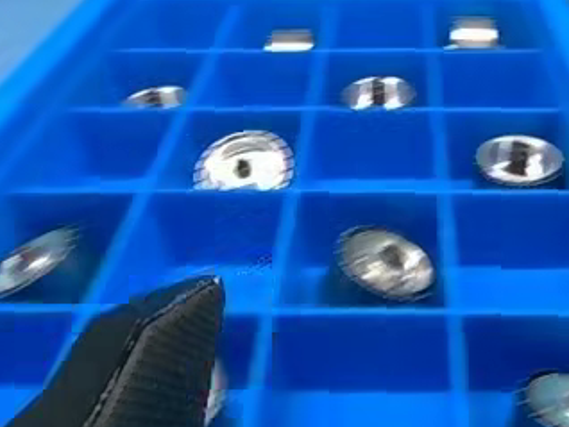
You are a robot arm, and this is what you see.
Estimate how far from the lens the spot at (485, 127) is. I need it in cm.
about 28.9 centimetres
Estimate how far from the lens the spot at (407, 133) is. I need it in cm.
about 29.5 centimetres
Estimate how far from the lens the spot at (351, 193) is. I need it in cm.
about 25.0 centimetres
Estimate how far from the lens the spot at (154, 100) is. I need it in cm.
about 34.6 centimetres
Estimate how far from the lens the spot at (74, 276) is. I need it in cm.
about 25.0 centimetres
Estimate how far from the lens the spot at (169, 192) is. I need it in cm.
about 26.1 centimetres
